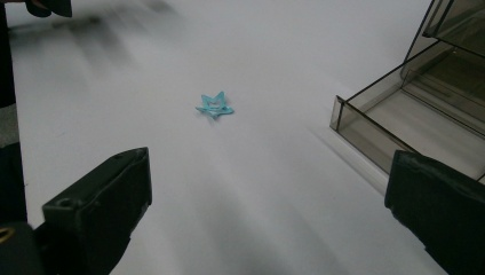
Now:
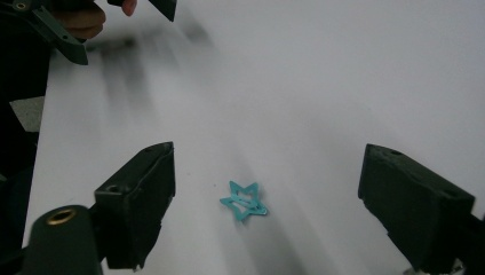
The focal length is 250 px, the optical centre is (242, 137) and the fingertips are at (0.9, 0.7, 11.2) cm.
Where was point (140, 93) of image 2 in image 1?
[118, 51]
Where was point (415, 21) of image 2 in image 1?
out of view
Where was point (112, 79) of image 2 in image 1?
[87, 45]
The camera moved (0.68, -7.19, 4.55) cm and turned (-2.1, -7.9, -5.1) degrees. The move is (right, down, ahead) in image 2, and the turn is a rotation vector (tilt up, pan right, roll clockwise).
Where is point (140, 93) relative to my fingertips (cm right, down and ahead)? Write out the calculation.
Same point in image 1: (118, 51)
Lens distortion: small
With the camera's turn undone = (118, 51) rotated by (2.1, 7.9, 5.1) degrees = (165, 37)
Disparity in y = 37 − 93 = -56 px
Pixels from centre = 37 − 137 = -100 px
Depth = (focal length × move down − pixels from centre × move ahead) ÷ disparity = (250 × (-7.19) − (-100) × 4.55) ÷ (-56) = (-1797.5 − (-455)) ÷ (-56) = -1342.5 ÷ (-56) = 24.0 cm
Right of the camera = (x − centre x) × depth ÷ focal length = (140 − 242) × 24.0 ÷ 250 = -9.8 cm
Down from the camera = (y − centre y) × depth ÷ focal length = (93 − 137) × 24.0 ÷ 250 = -4.2 cm
Offset = (right, down, depth) − fingertips = (-9.8, -4.2, 24.0) − (0.9, 0.7, 11.2) = (-10.7, -4.9, 12.8) cm
Between the fingers? no
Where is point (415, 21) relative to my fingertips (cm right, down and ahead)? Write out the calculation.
Same point in image 1: out of view, so can't triangulate
Depth by eye ≈ 23.6 cm
Right of the camera ≈ 16.6 cm
Down from the camera ≈ -11.1 cm
Offset = (right, down, depth) − fingertips = (16.6, -11.1, 23.6) − (0.9, 0.7, 11.2) = (15.7, -11.8, 12.4) cm
Between the fingers? no
